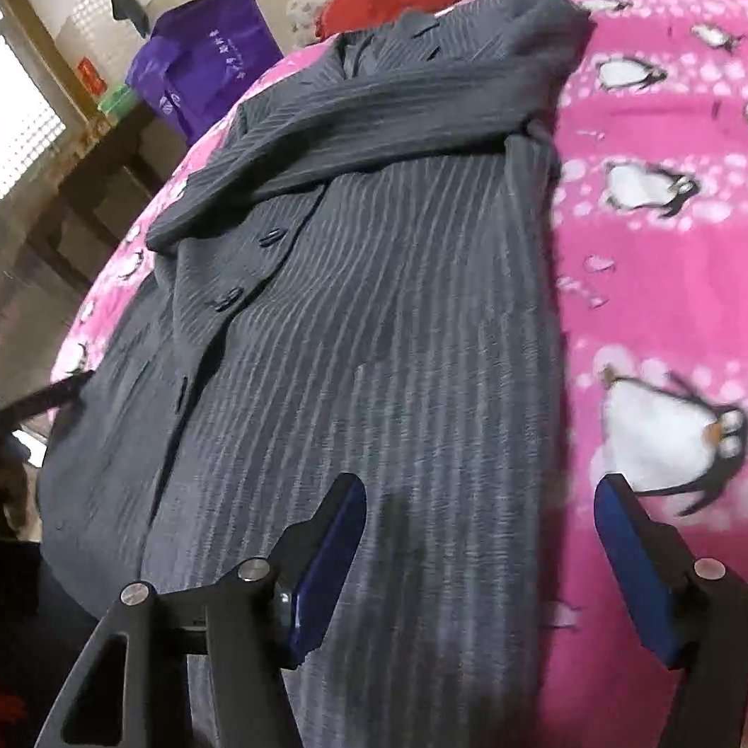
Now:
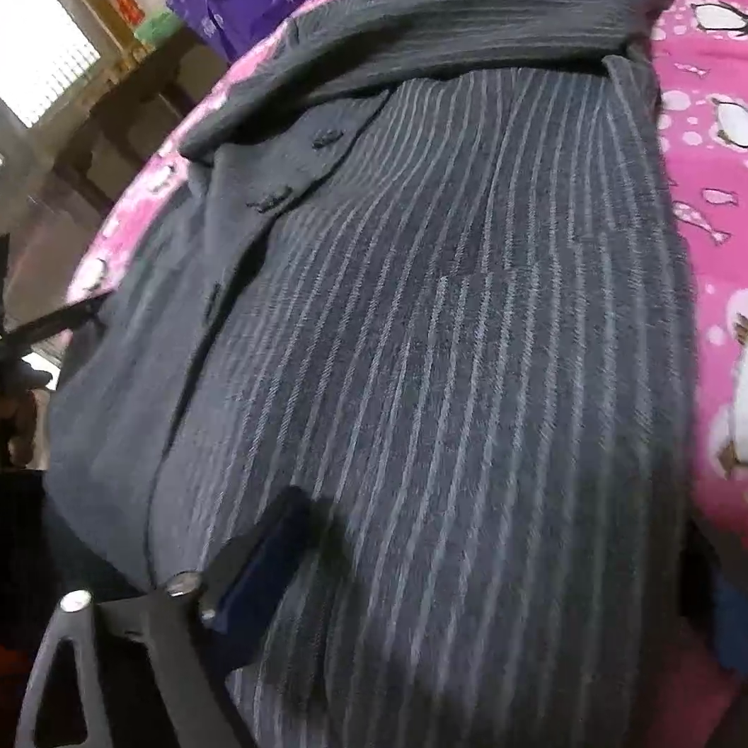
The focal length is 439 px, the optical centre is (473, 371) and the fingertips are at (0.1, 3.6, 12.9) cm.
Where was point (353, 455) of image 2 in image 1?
[293, 513]
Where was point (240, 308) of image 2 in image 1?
[205, 399]
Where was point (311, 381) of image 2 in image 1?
[260, 456]
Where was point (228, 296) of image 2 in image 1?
[195, 388]
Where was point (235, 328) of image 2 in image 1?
[201, 415]
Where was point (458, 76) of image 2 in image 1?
[382, 169]
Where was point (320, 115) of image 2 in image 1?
[266, 212]
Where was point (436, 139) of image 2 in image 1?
[361, 235]
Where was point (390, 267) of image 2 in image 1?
[320, 359]
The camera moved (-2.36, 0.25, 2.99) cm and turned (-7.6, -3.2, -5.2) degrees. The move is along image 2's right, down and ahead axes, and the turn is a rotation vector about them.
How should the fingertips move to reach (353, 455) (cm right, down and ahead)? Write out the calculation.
Same point in image 1: (293, 513)
Lens distortion: too large to triangulate
Depth ≈ 11.3 cm
Right of the camera ≈ -3.2 cm
Down from the camera ≈ 2.3 cm
Offset = (right, down, depth) - fingertips = (-3.2, 2.3, 11.3) - (0.1, 3.6, 12.9) = (-3.3, -1.3, -1.6) cm
Between the fingers? maybe
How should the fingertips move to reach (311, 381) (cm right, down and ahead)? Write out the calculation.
Same point in image 1: (260, 456)
Lens distortion: too large to triangulate
Depth ≈ 12.9 cm
Right of the camera ≈ -5.0 cm
Down from the camera ≈ 0.3 cm
Offset = (right, down, depth) - fingertips = (-5.0, 0.3, 12.9) - (0.1, 3.6, 12.9) = (-5.1, -3.3, 0.0) cm
Between the fingers? no
